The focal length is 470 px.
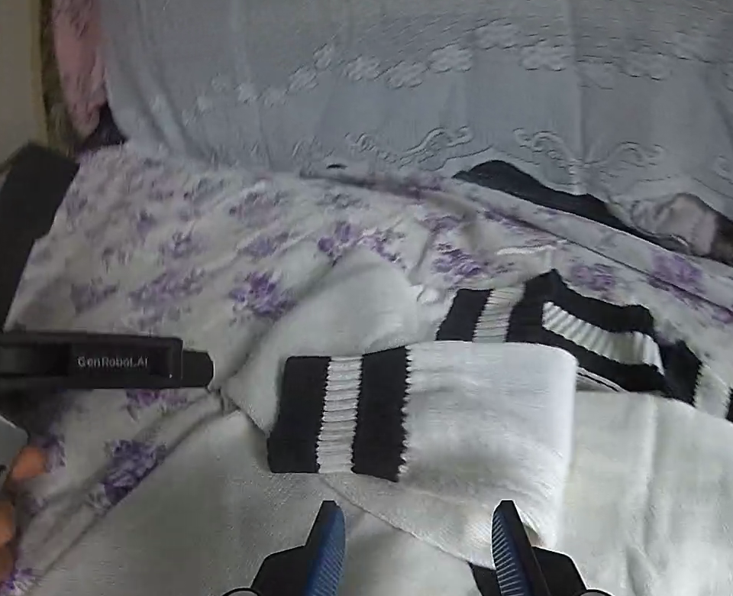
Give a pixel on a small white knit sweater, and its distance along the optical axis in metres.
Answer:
(685, 533), 0.145 metres

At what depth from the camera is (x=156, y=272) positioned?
1.285 feet

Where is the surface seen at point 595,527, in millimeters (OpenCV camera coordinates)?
(92, 90, 157)

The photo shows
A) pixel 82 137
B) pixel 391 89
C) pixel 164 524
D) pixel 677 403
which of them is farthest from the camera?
pixel 82 137

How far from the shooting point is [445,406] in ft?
0.642

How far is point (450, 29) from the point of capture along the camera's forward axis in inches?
19.42

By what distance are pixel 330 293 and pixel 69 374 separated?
7.00 inches

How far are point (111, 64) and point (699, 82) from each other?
1.086 metres

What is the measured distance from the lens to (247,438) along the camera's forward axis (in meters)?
0.222

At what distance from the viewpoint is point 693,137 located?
1.204 ft

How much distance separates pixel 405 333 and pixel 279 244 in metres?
0.162

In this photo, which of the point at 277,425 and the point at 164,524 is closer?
the point at 164,524

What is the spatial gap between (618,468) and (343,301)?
0.182m

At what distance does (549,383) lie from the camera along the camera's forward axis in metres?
0.201

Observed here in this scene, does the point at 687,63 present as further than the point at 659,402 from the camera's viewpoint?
Yes

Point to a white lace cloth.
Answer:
(532, 52)

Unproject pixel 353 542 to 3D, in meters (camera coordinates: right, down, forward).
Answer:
(-0.007, 0.095, 0.168)

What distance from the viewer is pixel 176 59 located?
0.745 meters

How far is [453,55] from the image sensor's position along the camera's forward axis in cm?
50.6
